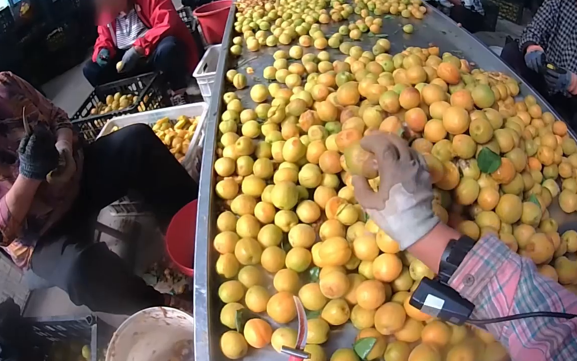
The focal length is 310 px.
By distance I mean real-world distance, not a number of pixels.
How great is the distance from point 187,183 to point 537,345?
3.268 ft

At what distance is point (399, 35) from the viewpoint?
45.86 inches

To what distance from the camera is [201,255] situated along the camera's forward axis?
51.6cm

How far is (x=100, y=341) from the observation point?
0.607m

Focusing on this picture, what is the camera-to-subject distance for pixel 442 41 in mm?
1177

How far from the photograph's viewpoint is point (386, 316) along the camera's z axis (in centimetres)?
39.3

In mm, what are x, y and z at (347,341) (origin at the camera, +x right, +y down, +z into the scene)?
(93, 257, 442)

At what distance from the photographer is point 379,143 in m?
0.340

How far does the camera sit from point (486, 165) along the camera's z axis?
0.475 m

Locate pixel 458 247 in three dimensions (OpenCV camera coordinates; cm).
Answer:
(18.4, 7.1, 29.4)

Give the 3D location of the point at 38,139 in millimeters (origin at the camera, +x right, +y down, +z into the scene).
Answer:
(-505, -94, 468)

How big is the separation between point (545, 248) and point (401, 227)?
305 millimetres

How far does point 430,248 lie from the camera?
0.316 metres

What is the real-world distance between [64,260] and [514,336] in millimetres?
750

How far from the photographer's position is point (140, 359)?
0.623 m
